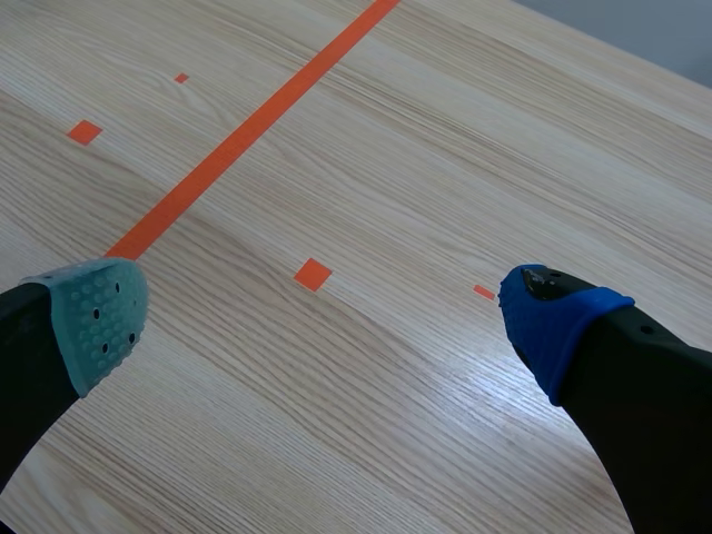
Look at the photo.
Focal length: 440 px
<question>how far away is the point at (454, 170) from the camera in this shot
Give it in centimetres.</question>
<answer>Looks like 35.0cm.</answer>
<question>Give me the difference in range between the point at (144, 63) and the point at (566, 348), the first being farther. Give it in centimetres.</question>
<answer>28.2cm farther.</answer>
<question>Distance between the point at (415, 292) and the point at (566, 348) please
Give it in centimetres.</question>
<answer>My estimate is 21.2cm.</answer>
